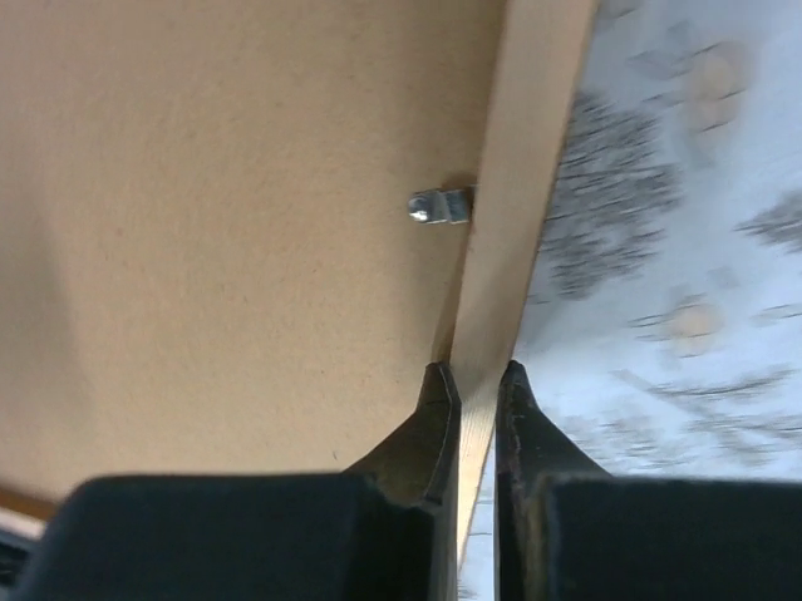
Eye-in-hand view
Prompt: I need the approach-axis distance from the fingertips to the small metal clip at pixel <438, 206>.
Response: Around 1.7 cm to go.

Prompt: pointing line of jaws within 2.8 cm of the small metal clip at pixel <438, 206>
Reply YES or NO.
Response: NO

